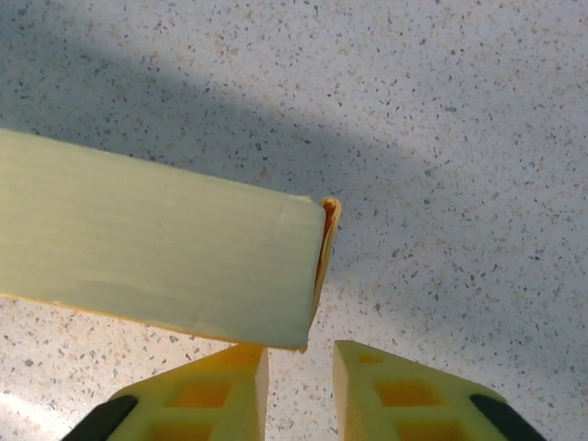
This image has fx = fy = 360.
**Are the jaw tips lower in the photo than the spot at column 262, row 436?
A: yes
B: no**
B

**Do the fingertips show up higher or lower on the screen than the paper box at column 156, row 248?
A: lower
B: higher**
A

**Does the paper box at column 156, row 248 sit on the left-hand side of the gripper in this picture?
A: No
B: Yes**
B

